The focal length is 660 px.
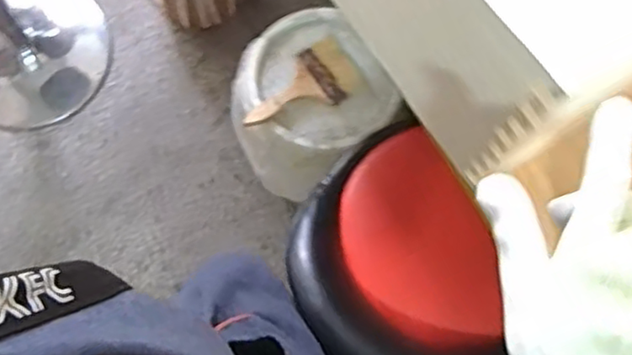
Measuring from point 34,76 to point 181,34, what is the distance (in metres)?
0.343

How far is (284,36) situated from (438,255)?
0.429 metres

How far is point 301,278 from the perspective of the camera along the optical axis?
82.1cm

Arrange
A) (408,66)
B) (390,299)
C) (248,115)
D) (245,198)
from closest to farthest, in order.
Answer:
1. (408,66)
2. (390,299)
3. (248,115)
4. (245,198)

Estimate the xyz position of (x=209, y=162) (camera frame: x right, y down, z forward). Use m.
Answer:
(-0.238, -0.034, 1.458)

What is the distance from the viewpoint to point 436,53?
53.7 centimetres

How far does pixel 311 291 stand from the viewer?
32.09 inches

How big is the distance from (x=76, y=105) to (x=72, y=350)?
4.301 ft

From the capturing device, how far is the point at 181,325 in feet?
1.113

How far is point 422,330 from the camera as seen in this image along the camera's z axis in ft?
2.716

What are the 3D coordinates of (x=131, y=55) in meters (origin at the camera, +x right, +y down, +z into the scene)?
(-0.432, -0.287, 1.522)

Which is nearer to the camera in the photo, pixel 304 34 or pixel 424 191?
pixel 424 191

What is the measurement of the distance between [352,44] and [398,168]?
0.261 m

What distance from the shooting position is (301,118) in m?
0.999

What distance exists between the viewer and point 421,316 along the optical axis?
83.7 cm

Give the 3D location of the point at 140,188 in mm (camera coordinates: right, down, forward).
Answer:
(-384, 24, 1442)

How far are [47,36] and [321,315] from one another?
106.3cm

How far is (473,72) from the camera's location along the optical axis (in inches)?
19.49

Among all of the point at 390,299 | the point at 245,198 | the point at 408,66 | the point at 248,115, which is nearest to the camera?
the point at 408,66

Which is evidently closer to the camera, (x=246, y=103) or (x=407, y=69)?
(x=407, y=69)

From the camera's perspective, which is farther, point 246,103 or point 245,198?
point 245,198

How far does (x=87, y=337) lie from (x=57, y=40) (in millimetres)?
1367

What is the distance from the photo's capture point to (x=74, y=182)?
144.2 cm
